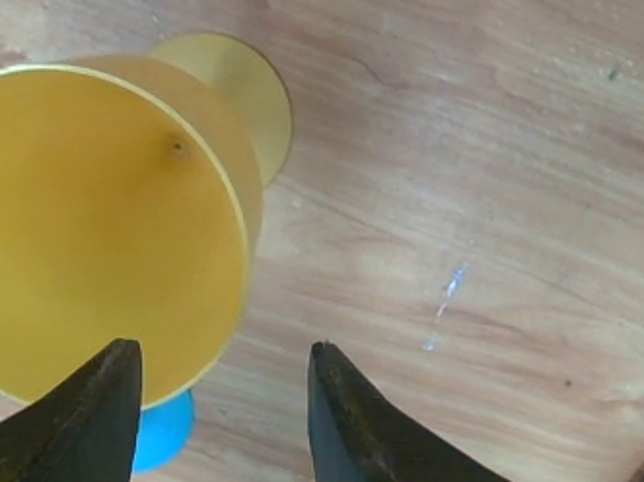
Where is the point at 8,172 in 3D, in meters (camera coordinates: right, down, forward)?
(-0.084, -0.018, 0.196)

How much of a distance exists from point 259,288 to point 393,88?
10.5cm

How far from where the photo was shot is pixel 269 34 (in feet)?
1.007

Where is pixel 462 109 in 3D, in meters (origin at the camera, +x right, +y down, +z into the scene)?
(0.056, -0.053, 0.314)

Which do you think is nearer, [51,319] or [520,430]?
[51,319]

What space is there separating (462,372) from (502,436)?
38mm

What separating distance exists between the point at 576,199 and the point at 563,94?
44 millimetres

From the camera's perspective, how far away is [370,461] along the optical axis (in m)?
0.087

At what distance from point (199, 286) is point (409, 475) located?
0.131 metres

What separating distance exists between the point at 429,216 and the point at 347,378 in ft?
0.695

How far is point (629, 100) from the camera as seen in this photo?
31.0 cm

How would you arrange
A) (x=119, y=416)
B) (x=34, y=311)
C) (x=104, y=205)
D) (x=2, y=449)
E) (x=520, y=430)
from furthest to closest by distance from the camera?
1. (x=520, y=430)
2. (x=104, y=205)
3. (x=34, y=311)
4. (x=119, y=416)
5. (x=2, y=449)

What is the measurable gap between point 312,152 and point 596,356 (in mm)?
155

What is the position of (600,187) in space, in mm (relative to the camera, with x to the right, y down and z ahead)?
(113, -22, 321)

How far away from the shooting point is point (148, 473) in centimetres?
37.2

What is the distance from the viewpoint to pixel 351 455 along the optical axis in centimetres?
8.9

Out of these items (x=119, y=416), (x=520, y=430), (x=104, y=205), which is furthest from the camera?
(x=520, y=430)

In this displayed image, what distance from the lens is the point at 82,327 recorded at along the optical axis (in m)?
0.197

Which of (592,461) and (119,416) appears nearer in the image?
(119,416)

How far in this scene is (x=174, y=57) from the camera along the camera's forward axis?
0.310m

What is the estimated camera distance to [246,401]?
1.172 ft

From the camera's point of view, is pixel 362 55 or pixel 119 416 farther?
pixel 362 55

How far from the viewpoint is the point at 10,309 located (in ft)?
0.620
